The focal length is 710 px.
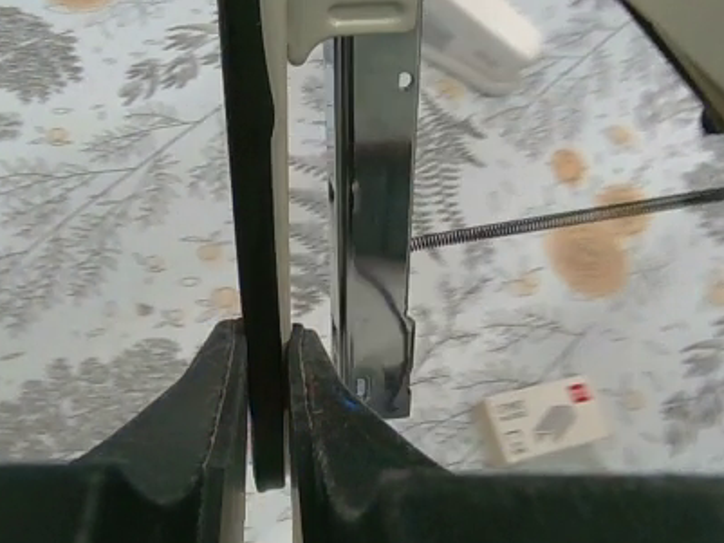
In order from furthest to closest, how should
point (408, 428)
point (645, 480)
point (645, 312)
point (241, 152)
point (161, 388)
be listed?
point (645, 312)
point (408, 428)
point (161, 388)
point (241, 152)
point (645, 480)

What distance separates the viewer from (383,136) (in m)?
0.131

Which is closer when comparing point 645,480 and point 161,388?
point 645,480

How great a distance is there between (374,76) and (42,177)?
25.3 cm

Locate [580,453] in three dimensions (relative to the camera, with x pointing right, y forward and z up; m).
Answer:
(0.101, 0.348, -0.086)

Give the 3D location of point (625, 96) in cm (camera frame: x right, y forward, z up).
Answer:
(15.8, 44.7, 10.6)

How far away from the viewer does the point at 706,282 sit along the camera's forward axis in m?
0.409

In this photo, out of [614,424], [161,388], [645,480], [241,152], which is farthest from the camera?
[614,424]

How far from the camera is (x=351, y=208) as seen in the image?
13.9cm

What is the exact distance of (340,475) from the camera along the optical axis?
7.4cm

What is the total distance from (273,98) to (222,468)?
59 millimetres

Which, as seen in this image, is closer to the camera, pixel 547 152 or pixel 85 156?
pixel 85 156

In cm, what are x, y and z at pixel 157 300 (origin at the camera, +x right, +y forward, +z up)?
(-9.4, 31.7, -1.3)

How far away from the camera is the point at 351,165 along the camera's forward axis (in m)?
0.134

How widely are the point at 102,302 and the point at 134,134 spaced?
0.091 m

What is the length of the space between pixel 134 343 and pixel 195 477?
0.250m

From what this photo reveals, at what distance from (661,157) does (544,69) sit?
0.086 m

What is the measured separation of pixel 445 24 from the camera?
390 millimetres

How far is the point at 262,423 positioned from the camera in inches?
5.29

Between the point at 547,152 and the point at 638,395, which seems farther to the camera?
the point at 547,152

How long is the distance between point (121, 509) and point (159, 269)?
0.295m

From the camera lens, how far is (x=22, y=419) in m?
0.281

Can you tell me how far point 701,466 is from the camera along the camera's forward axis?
14.31 inches
